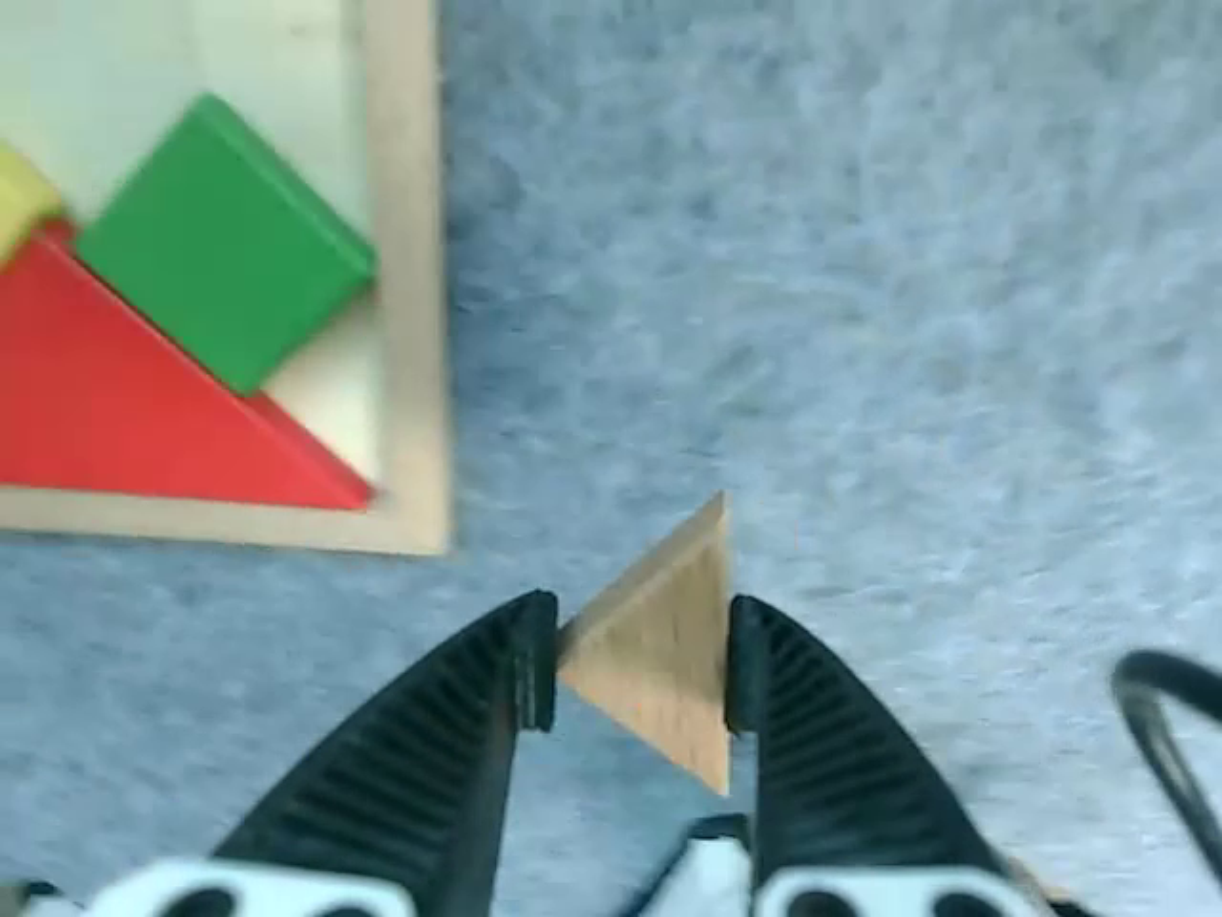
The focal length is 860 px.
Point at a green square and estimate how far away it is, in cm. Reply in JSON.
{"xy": [214, 239], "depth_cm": 13.6}
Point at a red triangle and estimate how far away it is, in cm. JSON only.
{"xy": [107, 409], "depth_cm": 15.2}
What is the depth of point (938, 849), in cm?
8.0
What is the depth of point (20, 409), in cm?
15.2
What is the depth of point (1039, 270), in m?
0.15
